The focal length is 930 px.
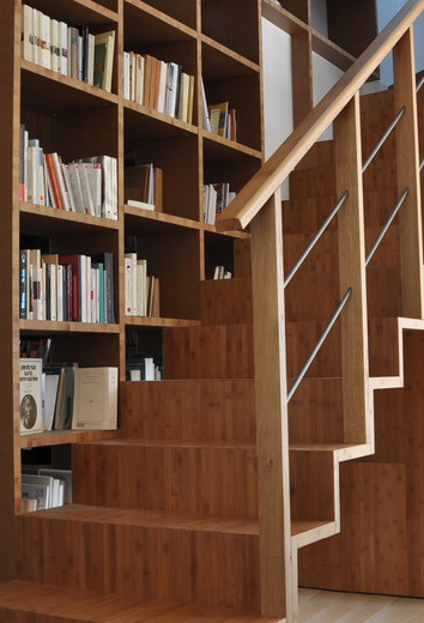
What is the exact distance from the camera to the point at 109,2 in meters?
3.65

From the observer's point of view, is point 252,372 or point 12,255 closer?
point 12,255

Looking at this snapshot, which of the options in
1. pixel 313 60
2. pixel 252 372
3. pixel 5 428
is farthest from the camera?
pixel 313 60

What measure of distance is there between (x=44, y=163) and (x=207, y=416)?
1.07 metres

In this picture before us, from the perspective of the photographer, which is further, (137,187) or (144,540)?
(137,187)

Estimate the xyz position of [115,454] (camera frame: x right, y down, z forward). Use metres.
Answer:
(-0.32, 0.47, 3.09)

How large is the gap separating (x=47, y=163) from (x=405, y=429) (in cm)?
187

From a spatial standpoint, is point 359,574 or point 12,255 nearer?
point 12,255

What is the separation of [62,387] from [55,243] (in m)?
0.68

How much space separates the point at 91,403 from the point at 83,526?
0.72 metres

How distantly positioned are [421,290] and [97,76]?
4.85ft

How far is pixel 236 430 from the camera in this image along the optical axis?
312 centimetres

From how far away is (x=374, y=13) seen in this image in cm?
601

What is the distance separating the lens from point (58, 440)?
125 inches

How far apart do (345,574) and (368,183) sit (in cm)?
175

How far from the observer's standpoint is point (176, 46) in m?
4.19

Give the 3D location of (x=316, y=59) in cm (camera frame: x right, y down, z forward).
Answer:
(64, -154, 570)

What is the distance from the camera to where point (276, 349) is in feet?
7.60

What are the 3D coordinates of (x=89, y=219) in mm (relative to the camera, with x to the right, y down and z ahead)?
(-445, -333, 3421)

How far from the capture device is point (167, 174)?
4141mm

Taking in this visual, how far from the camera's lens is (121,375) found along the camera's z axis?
3480 millimetres

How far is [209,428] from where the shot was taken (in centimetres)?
319

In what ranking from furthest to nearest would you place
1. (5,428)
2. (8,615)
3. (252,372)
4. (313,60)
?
(313,60), (252,372), (5,428), (8,615)
